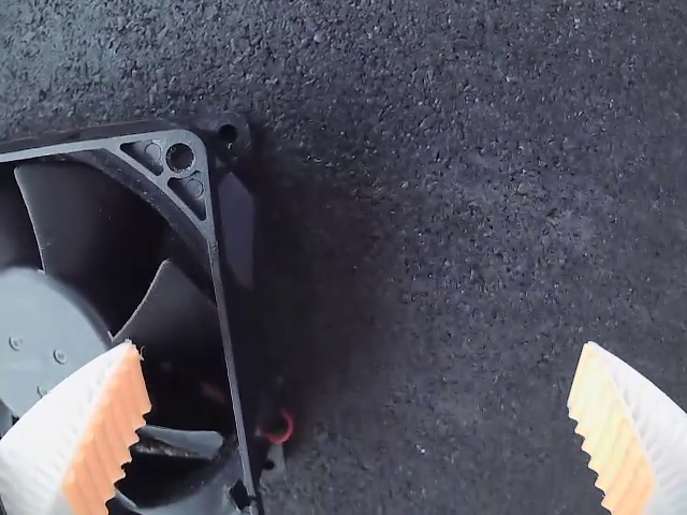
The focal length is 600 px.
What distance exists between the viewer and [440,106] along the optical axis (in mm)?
115

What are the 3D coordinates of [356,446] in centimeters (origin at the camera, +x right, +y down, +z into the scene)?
(0.1, 4.5, 14.5)

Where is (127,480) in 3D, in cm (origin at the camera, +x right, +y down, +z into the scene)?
(-5.3, 5.0, 12.2)

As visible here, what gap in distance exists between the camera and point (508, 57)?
0.363 ft

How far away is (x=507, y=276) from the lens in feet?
0.41

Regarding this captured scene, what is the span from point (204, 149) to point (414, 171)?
4.8 centimetres

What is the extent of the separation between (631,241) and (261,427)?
9.2 centimetres

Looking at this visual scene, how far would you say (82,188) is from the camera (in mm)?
100

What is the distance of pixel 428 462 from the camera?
145 mm

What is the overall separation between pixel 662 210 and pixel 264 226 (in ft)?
0.30

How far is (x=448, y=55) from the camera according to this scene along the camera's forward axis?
4.40 inches

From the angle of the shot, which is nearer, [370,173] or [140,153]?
[140,153]

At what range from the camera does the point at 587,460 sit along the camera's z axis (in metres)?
0.14

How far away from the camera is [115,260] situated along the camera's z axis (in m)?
0.11

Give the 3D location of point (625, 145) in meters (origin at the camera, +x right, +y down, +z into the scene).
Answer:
(0.060, -0.027, 0.114)

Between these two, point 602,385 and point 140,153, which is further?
point 602,385

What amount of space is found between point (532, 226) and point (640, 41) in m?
0.05

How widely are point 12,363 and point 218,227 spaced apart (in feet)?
0.20

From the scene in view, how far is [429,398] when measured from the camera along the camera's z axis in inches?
5.44

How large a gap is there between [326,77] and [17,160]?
0.07 m
